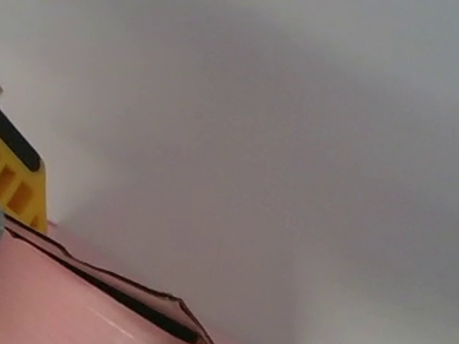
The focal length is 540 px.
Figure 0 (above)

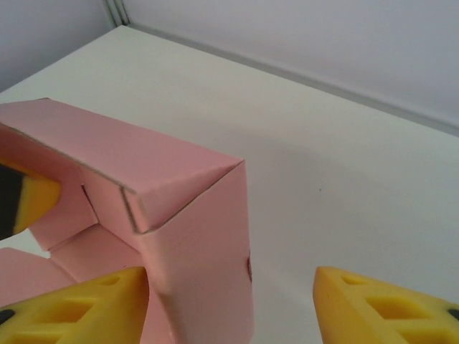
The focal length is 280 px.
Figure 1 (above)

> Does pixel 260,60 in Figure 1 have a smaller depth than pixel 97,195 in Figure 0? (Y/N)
N
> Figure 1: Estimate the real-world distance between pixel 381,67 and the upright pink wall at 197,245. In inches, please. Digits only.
16.9
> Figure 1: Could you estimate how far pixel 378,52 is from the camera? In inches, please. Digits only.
15.5
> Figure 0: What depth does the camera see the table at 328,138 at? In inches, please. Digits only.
11.7
